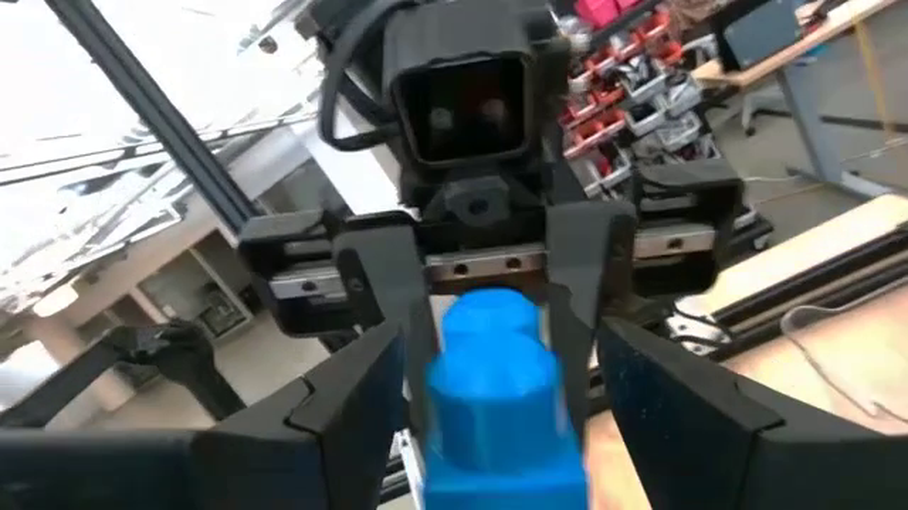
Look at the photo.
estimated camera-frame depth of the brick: 8.9 centimeters
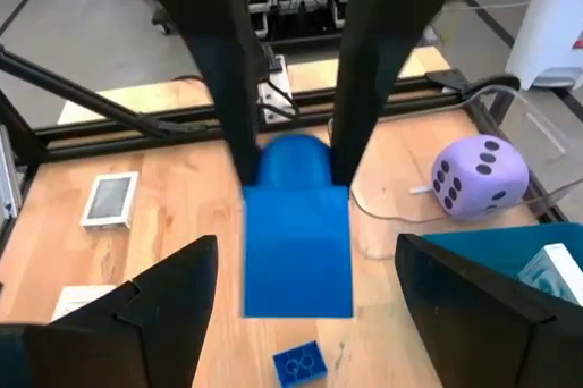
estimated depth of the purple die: 41.4 centimeters
